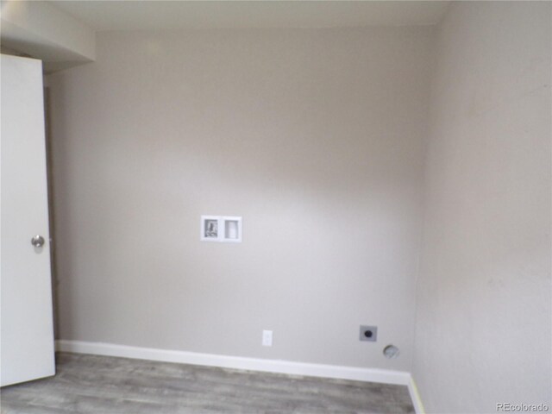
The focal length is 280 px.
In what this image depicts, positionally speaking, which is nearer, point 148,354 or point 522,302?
point 522,302

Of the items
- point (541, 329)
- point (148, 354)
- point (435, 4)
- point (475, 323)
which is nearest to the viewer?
point (541, 329)

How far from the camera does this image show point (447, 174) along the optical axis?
1429 mm

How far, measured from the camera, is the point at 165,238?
2.04 meters

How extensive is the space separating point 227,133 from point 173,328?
1486 millimetres

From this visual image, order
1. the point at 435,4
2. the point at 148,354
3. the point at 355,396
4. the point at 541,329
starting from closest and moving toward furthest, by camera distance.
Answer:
the point at 541,329 < the point at 435,4 < the point at 355,396 < the point at 148,354

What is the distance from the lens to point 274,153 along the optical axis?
6.20 ft

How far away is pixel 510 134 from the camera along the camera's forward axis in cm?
90

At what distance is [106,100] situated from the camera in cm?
200

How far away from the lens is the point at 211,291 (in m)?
2.04

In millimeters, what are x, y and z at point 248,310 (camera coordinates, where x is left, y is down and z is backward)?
(195, 740, -2023)

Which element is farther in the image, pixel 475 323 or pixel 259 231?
pixel 259 231

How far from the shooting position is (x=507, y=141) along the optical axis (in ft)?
3.00

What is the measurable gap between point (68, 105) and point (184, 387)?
2.13 meters

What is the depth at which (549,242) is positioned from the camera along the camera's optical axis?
0.71 meters

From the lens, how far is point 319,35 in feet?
5.86

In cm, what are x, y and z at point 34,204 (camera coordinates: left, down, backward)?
(153, -1, -178)

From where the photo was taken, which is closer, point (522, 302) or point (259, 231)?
point (522, 302)

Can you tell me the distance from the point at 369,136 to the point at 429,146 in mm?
356

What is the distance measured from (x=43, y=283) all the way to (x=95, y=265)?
13.0 inches

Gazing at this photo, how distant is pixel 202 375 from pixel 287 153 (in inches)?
65.5

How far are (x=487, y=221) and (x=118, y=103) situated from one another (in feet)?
7.39

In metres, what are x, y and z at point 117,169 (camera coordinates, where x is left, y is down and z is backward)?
(1.15, -0.27, -2.04)
